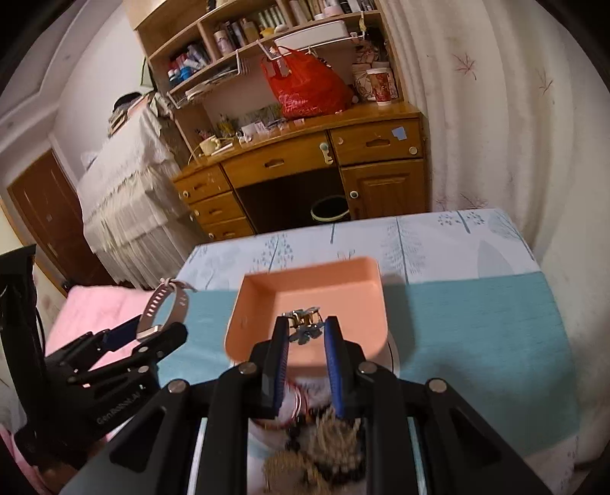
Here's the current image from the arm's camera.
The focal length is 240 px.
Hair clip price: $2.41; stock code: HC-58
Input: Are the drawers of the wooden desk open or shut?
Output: The drawers are shut.
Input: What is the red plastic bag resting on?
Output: The wooden desk
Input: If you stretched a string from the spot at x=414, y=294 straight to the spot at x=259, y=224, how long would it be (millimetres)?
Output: 1049 millimeters.
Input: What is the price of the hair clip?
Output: $2.41
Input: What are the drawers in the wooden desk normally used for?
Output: They are used for storing small belongings.
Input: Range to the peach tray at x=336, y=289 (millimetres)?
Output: 305 millimeters.
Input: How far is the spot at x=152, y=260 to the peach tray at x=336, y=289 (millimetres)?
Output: 1533 millimeters.
